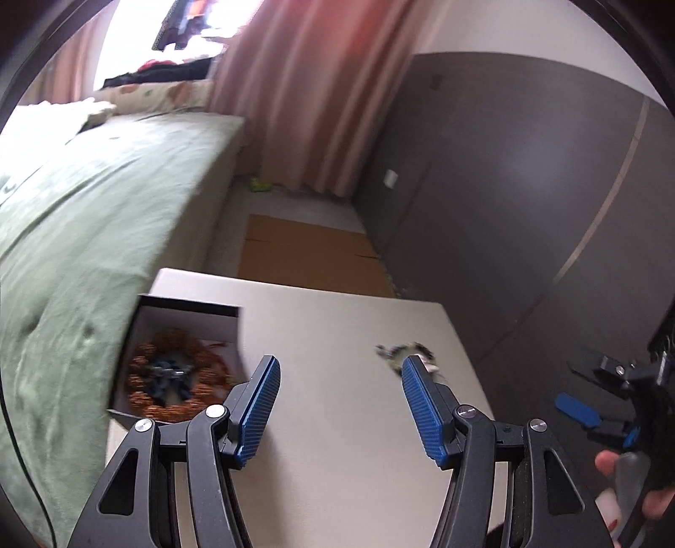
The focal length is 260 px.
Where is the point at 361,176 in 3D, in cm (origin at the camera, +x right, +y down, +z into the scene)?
(14.4, -77.8, 160.9)

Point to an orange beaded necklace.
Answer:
(177, 379)

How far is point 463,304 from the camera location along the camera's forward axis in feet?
2.541

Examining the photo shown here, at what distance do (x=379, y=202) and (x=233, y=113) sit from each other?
3.335ft

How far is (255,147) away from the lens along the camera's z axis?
131.2 centimetres

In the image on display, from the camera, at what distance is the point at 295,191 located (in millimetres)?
1605

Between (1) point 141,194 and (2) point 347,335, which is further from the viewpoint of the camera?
(1) point 141,194

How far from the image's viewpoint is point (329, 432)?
0.722ft

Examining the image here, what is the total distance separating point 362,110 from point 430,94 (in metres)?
0.450

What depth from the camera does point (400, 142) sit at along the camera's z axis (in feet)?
3.924

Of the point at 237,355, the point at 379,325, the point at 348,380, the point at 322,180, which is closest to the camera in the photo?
the point at 237,355

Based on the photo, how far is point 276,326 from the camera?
0.950 feet

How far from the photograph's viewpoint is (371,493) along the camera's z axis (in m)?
0.184

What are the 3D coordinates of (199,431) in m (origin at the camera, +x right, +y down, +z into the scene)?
(-0.043, 0.042, 0.063)

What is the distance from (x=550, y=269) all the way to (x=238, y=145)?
1377 millimetres

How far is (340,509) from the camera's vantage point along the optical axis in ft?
0.542

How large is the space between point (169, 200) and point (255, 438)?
1.631ft
